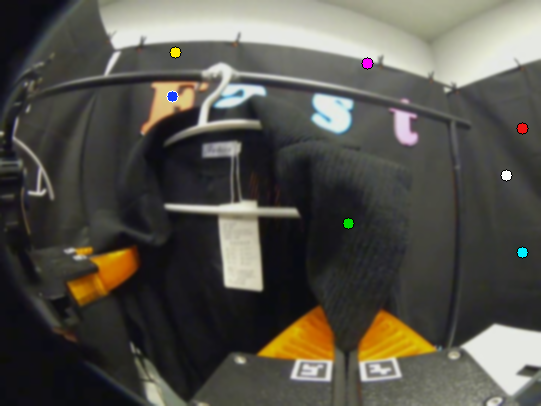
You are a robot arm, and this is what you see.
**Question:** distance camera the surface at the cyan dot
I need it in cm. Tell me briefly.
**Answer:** 69.7 centimeters, roughly.

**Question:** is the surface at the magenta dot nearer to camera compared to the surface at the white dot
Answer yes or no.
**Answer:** No.

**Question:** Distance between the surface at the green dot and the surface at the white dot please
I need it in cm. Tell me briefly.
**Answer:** About 150.7 centimeters.

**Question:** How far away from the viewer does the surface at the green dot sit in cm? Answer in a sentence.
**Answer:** It's 11.4 centimeters away.

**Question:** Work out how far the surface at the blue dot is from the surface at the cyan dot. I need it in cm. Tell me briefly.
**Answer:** 206.7 centimeters

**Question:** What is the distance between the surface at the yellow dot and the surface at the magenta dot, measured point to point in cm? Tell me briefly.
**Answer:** Around 130.9 centimeters.

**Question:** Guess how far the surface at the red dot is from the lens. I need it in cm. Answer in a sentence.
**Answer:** I'd estimate 73.9 centimeters.

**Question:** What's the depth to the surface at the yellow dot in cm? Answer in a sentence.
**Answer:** The depth is 111.3 centimeters.

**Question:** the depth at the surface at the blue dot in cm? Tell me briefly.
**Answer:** 105.2 centimeters or so.

